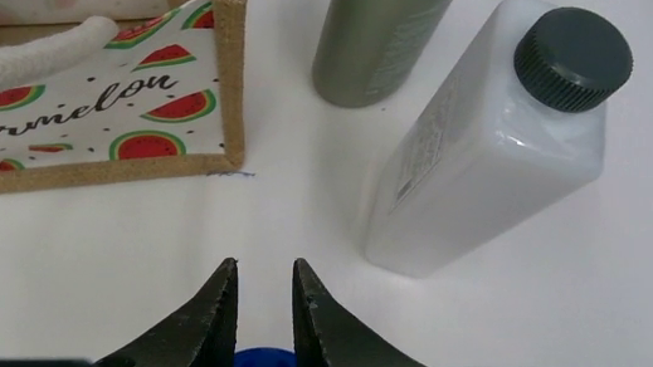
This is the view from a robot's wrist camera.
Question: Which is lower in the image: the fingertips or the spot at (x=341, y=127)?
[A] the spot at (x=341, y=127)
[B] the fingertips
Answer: [B] the fingertips

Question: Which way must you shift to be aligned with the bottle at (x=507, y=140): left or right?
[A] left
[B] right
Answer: [B] right

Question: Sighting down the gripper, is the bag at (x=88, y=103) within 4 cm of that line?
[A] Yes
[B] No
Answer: [B] No

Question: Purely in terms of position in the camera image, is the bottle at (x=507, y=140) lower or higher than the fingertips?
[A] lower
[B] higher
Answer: [B] higher

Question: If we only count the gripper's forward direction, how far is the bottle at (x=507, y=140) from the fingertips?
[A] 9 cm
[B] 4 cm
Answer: [B] 4 cm

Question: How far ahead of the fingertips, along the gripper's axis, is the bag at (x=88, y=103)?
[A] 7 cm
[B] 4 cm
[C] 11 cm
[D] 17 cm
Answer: [C] 11 cm

